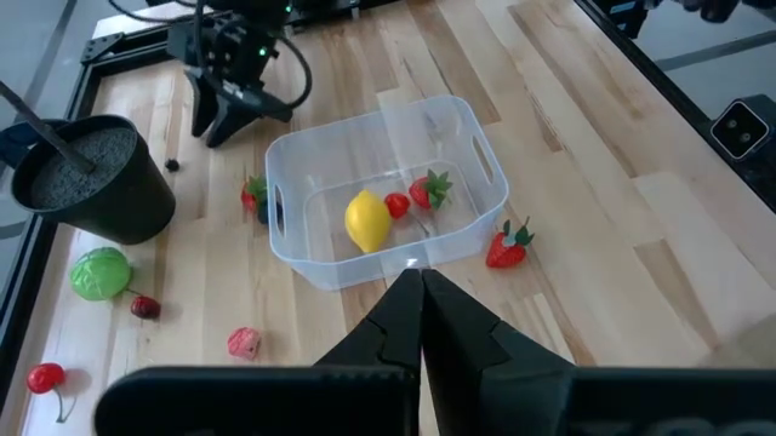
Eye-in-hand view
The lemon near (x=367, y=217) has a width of 4.6 cm.
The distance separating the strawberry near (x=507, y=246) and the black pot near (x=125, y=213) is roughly 36.9 cm.
